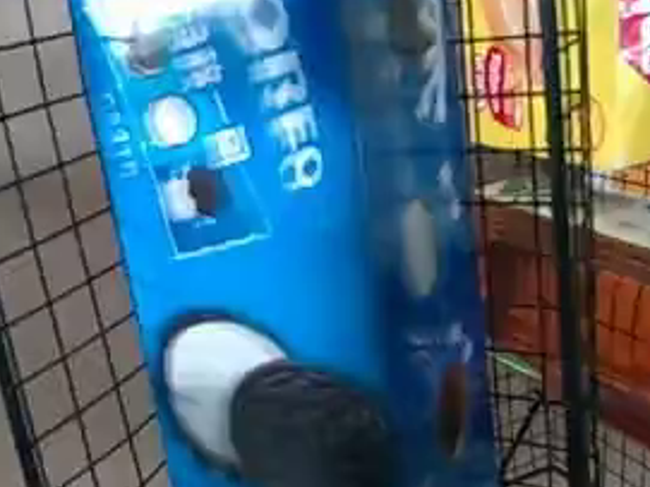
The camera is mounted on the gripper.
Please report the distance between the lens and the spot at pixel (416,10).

7.5 in

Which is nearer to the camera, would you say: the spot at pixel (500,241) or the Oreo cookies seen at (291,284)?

the Oreo cookies seen at (291,284)

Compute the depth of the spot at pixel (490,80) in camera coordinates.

15.2 in

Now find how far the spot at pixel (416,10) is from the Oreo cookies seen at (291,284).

2.4 in

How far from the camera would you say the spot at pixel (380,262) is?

7.2 in

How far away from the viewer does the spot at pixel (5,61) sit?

28.7 in

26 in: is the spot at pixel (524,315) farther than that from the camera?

no

